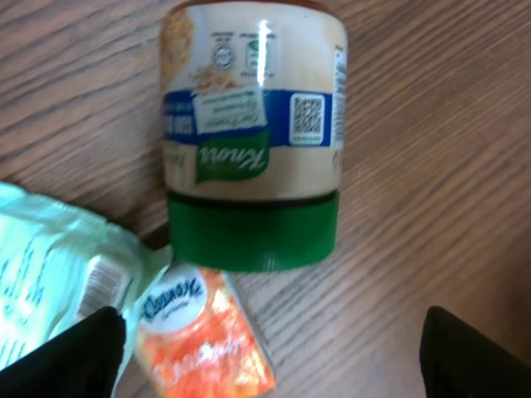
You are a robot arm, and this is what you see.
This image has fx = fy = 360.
Prompt: In which lateral direction, left or right, does the teal packet sit relative to the gripper?
Response: I'm going with left.

Prompt: Is the green lid left or right of the gripper, and by how much in cm?
Response: Estimate: 0.8 centimeters left.

Prompt: Question for the scene: gripper goes 2.4 centimeters ahead in its facing direction — is the teal packet still beyond it?
Response: yep

Prompt: How far does the jar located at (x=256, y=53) lie from the point of view of this shot in cm?
Response: 10.2 centimeters or so.

Prompt: How far ahead along the tool axis is the green lid from the TCP in cm?
Response: Roughly 2.5 centimeters ahead of the tips.

Prompt: Tell me the horizontal and vertical moves to align the end effector with the jar. (Unit: cm)
Response: Approximately 0.3 centimeters left and 6.5 centimeters up.

